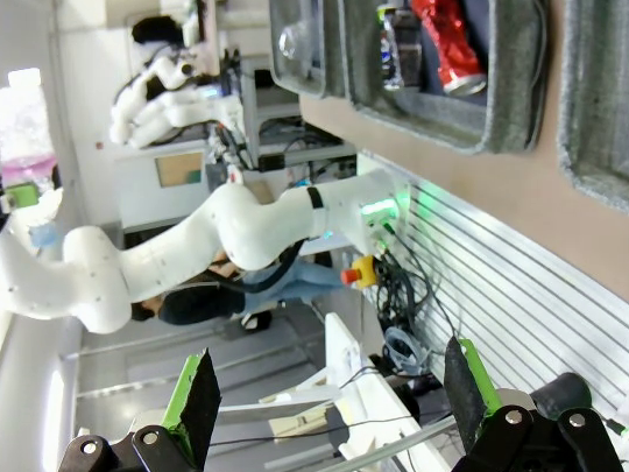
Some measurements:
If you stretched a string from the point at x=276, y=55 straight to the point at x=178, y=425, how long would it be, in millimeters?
867

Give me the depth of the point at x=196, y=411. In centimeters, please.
11.7

